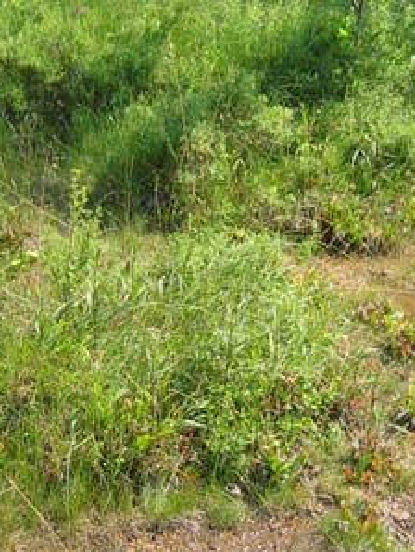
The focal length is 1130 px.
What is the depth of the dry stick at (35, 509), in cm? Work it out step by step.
Endpoints: (8, 478), (64, 546)
True span: about 35.9 cm
Apparent span = sqrt((64 - 8)^2 + (546 - 478)^2) = 88 px
Depth = focal length * true span / apparent span = 1130 * 35.9 / 88 = 461.0 cm
